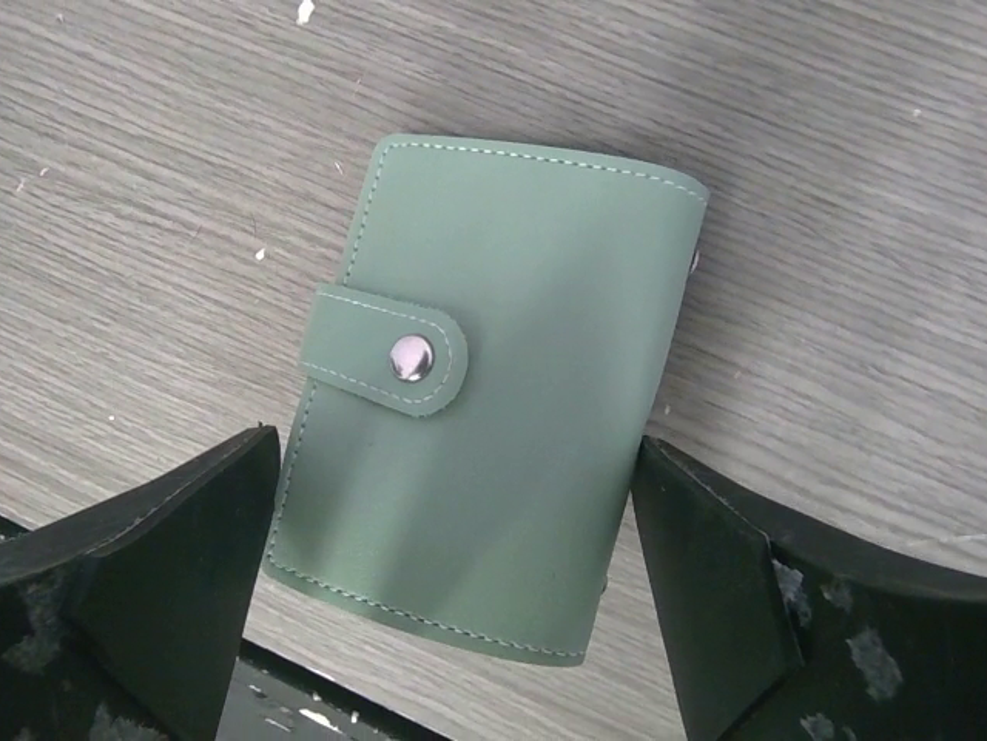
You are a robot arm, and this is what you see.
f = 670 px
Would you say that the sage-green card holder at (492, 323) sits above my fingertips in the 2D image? yes
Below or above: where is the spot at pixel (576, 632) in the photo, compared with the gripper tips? below
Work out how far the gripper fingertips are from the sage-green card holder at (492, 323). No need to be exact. approximately 0.03 metres
